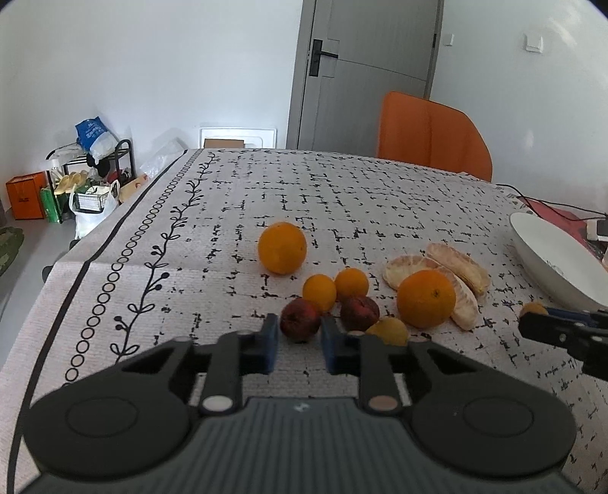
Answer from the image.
please estimate depth for the spot at (508, 92)
Roughly is fine. -> 868 mm
Please give distance of the spot at (415, 467) from the spot at (346, 418). Roughly is fine. -> 20 mm
how far the spot at (508, 92) from the spot at (412, 75)
Roughly is fine. -> 735 mm
Does the spot at (346, 418) sit beyond the 94 mm mark from the camera? -> No
How far is the spot at (412, 75) from me, looking through this camera? Roughly is fine. -> 1438 mm
What's the range from the camera to the spot at (89, 364)? Roughly is fine. -> 123 mm
Depth of the spot at (359, 231) from the viewer? Roughly is fine. -> 274 mm
Farther one, the spot at (415, 467) or the spot at (288, 38)? -> The spot at (288, 38)
